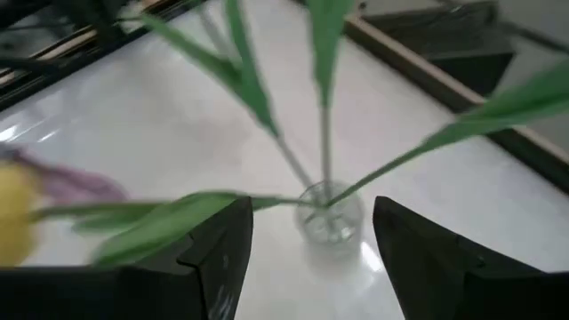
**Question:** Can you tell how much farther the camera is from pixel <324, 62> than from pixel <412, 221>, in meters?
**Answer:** 0.091 m

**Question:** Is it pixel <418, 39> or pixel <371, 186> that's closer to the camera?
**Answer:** Pixel <371, 186>

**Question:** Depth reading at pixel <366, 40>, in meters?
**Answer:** 0.482 m

